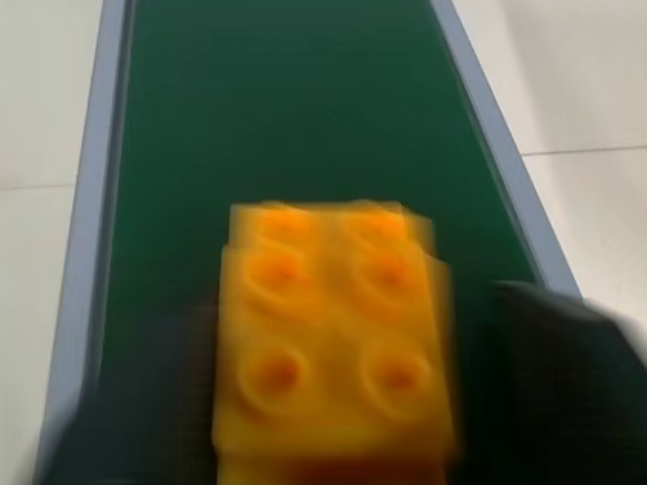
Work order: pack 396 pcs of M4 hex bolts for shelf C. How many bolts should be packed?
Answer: The work order calls for 396 pcs of M4 hex bolts.
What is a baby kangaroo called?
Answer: A joey
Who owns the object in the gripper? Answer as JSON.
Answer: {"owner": null, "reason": "can't tell from the photo"}
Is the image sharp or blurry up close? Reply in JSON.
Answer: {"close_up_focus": "blurry"}
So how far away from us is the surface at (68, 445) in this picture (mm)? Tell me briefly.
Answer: I'd say 67 millimetres.
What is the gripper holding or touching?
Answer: A yellow-orange studded toy brick
